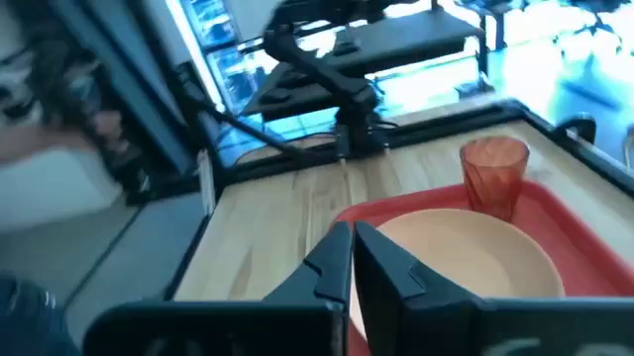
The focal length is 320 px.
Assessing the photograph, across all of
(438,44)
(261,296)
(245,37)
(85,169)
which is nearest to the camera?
(261,296)

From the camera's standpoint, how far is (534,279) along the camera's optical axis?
0.38 metres

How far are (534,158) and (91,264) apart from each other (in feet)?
8.45

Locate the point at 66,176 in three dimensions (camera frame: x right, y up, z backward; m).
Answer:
(-2.101, 0.019, -2.636)

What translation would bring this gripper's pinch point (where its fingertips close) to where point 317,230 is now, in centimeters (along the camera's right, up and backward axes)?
(-1.8, -7.6, -47.7)

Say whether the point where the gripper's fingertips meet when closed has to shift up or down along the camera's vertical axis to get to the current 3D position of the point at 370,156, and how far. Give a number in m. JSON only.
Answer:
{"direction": "up", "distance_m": 0.070}

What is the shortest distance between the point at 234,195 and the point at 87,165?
249.2 centimetres

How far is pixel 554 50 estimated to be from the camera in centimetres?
317.7

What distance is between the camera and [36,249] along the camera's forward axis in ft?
8.34

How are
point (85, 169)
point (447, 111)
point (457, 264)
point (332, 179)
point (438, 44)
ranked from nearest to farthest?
point (457, 264) → point (332, 179) → point (447, 111) → point (438, 44) → point (85, 169)

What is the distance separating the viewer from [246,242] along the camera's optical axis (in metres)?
0.61

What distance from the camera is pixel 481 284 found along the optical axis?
41.1 cm

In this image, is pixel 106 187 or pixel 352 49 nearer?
pixel 352 49

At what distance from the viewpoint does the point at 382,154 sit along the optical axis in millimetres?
746

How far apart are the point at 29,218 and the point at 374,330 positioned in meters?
3.81

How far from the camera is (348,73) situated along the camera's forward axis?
97.0 centimetres

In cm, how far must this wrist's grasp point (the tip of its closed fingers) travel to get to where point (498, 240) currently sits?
40.8

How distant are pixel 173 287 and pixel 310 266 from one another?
1.893ft

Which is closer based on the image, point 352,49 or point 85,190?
point 352,49

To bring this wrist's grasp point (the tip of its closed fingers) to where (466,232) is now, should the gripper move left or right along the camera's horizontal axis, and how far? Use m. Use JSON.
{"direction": "right", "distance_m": 0.199}

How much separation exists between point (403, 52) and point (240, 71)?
105.65 inches

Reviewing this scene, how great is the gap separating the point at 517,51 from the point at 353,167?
3.56m

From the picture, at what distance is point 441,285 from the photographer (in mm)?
64

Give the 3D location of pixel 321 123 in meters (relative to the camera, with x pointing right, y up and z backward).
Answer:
(0.000, 0.164, -0.954)

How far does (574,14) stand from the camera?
9.683 feet

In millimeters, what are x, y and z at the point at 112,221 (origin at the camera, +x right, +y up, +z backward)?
(-1702, -344, -2607)

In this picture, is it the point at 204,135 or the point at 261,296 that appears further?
the point at 204,135
